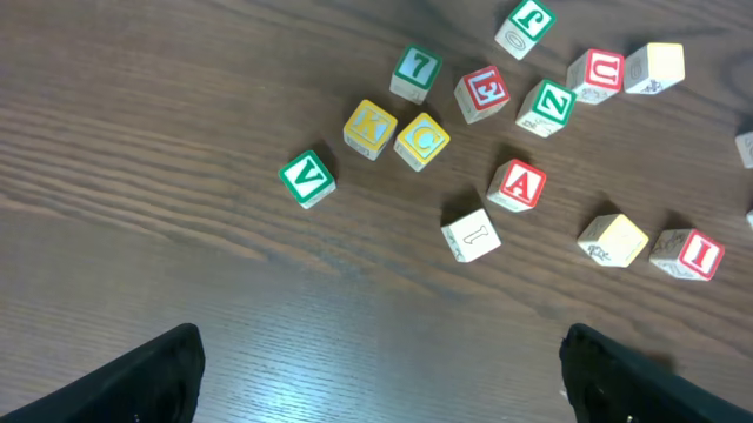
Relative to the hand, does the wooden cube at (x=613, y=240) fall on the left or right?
right

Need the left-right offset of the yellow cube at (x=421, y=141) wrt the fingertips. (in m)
right by 0.032

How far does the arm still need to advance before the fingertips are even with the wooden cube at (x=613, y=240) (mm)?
176

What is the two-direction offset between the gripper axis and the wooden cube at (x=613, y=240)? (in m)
right by 0.176 / down by 0.072

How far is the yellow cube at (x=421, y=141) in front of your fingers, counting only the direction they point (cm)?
20.6

